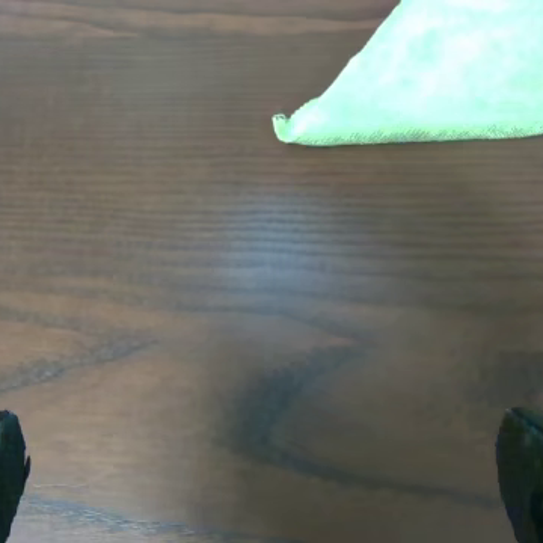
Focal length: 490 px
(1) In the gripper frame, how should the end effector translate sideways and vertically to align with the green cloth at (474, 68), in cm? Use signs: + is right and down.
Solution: 10.4, -6.2
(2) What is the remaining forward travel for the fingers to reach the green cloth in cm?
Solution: 18.0
